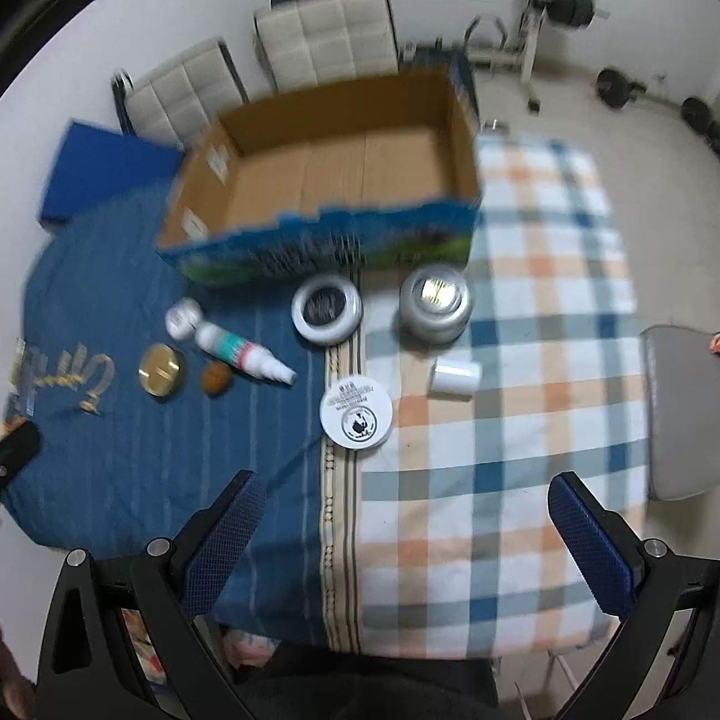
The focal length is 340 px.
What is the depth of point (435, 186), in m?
0.37
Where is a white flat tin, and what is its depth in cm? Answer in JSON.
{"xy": [356, 420], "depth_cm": 29.6}
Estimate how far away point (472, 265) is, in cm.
35.2
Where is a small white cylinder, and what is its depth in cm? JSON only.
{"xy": [456, 378], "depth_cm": 31.1}
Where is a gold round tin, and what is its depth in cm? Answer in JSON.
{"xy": [159, 361], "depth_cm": 33.9}
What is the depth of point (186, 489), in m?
0.33
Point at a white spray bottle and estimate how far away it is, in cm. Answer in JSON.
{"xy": [242, 353], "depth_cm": 32.7}
